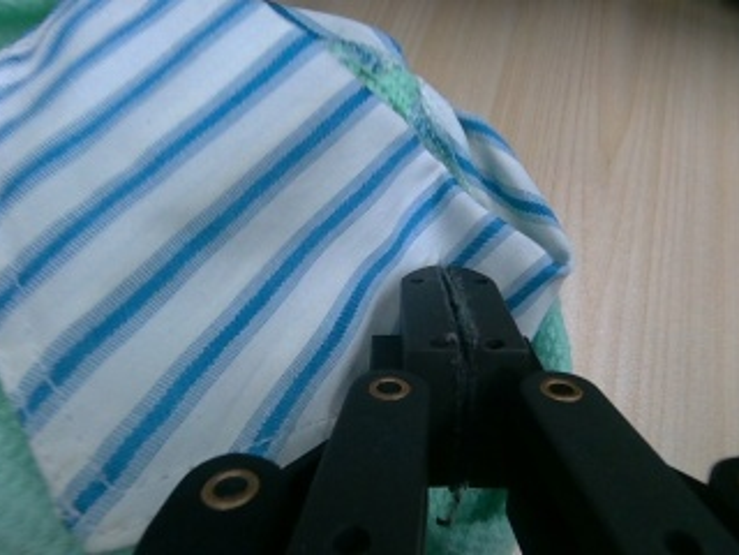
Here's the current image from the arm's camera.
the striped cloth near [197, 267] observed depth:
9.0 centimetres
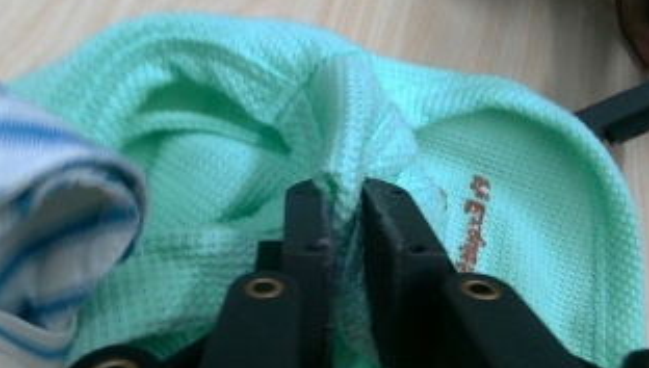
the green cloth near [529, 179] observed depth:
16.8 centimetres
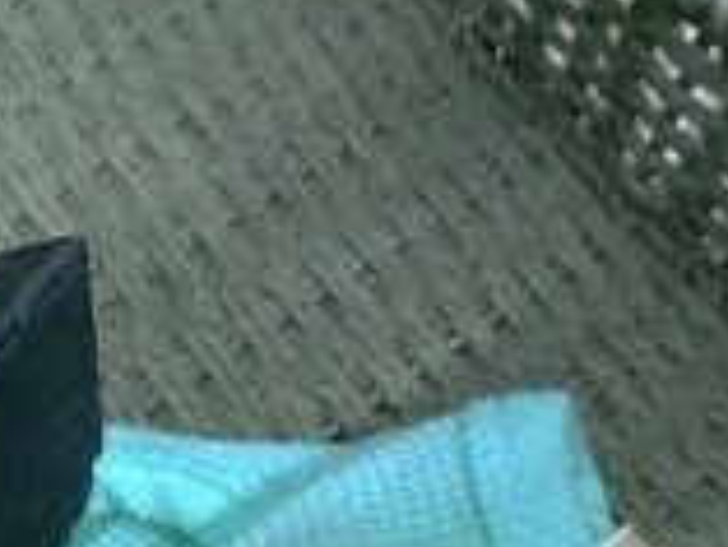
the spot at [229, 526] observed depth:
17.1 centimetres
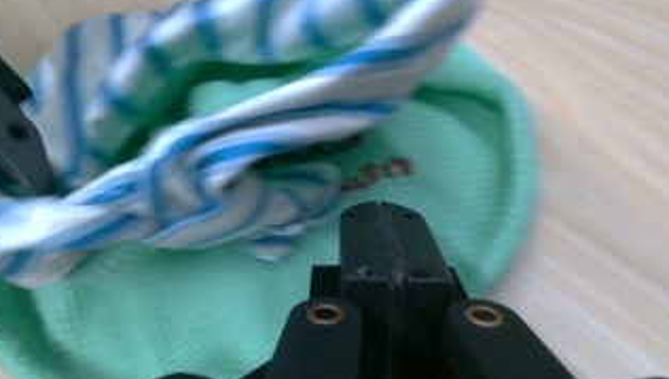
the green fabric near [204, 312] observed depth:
10.6 centimetres
